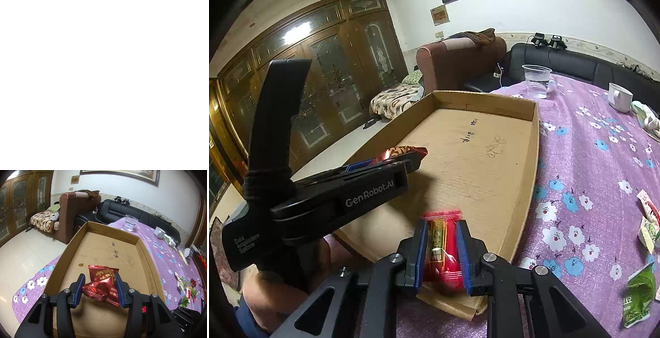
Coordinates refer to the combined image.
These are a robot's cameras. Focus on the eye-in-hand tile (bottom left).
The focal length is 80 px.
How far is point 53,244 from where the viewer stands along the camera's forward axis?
1.338 meters

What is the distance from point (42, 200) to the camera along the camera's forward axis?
1729 millimetres

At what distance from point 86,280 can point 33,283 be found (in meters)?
0.111

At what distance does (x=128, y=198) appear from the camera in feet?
4.214

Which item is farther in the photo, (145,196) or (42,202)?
(42,202)

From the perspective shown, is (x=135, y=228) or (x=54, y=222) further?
(x=54, y=222)

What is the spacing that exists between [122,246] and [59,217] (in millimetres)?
1333

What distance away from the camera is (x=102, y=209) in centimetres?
140.1

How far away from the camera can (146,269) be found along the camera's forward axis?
0.629 ft

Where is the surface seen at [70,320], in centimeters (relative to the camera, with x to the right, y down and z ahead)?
(-2.2, 5.1, 4.3)

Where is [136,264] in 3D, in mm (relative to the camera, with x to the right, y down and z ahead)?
(104, 27, 208)

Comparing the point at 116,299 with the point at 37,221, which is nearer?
the point at 116,299

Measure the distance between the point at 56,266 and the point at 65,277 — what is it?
0.034 metres

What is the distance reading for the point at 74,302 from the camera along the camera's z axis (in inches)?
2.54

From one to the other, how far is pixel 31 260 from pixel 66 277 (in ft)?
4.487

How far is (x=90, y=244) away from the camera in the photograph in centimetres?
22.6

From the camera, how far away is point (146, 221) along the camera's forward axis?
3.909 ft

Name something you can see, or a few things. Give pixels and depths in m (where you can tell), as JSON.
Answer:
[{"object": "black sofa", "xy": [129, 210], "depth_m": 1.247}, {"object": "dark red foil snack packet", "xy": [101, 290], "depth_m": 0.090}, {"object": "shallow cardboard tray", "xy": [112, 230], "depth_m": 0.268}, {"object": "purple flowered tablecloth", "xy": [168, 260]}, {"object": "white mug", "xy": [160, 232], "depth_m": 0.415}]
